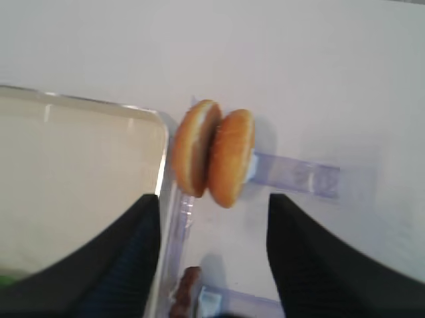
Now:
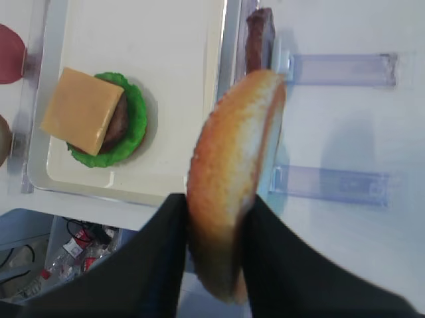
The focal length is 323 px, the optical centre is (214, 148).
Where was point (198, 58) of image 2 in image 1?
hidden
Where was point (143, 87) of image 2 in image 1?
hidden
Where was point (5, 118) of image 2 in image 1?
out of view
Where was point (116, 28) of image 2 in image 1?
[22, 214]
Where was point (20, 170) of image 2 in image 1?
out of view
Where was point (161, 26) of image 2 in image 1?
[77, 223]
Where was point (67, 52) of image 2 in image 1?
out of view
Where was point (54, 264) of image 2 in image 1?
out of view
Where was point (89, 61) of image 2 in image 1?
out of view
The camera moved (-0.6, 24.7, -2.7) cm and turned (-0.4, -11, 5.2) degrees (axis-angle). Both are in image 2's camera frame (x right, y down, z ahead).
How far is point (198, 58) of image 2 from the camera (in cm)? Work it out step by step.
Same point in image 1: hidden, so can't triangulate
Estimated depth ~ 39.7 cm
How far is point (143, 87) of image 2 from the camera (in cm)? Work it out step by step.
Same point in image 1: hidden, so can't triangulate
Estimated depth ~ 41.5 cm
